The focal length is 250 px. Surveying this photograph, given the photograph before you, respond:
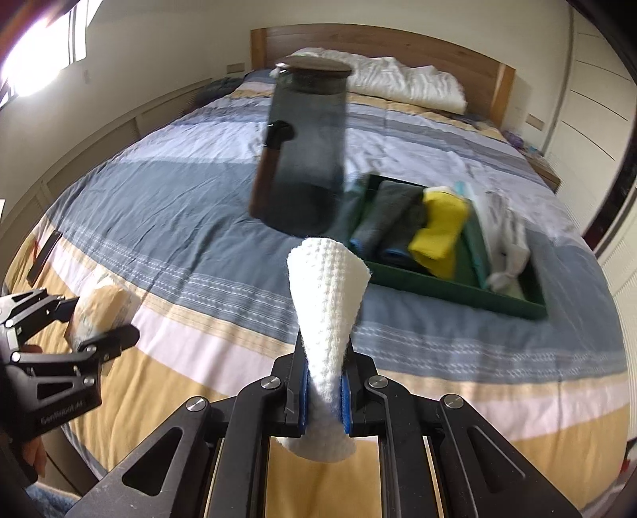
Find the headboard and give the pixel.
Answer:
(398, 40)

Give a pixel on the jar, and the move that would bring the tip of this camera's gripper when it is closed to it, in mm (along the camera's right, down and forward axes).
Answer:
[307,155], offset (-20, -196, 181)

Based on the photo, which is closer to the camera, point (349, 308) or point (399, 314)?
point (349, 308)

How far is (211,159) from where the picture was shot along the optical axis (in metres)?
0.56

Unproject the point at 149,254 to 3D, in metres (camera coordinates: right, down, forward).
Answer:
(-0.289, -0.035, 0.354)

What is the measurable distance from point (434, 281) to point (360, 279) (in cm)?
20.4

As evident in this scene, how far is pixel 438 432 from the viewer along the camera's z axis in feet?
0.21

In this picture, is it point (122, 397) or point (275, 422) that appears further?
point (122, 397)

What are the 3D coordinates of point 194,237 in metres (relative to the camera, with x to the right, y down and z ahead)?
(-0.212, -0.063, 0.381)

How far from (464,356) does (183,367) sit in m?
0.34

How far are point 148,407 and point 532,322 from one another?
1.845 feet

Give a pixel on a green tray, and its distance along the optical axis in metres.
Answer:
(458,289), 0.289 metres

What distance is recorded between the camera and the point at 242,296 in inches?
12.49

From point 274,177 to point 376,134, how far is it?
0.56 meters

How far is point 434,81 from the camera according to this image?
930mm

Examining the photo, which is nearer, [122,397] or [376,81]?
[122,397]

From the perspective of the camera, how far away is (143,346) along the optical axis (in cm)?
26.0

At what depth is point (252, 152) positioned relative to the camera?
0.58 metres

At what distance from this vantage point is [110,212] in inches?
16.92

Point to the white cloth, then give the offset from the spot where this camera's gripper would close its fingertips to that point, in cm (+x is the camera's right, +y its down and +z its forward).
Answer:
[327,303], offset (0.2, -2.4, -1.8)

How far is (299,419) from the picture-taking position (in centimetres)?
7.1
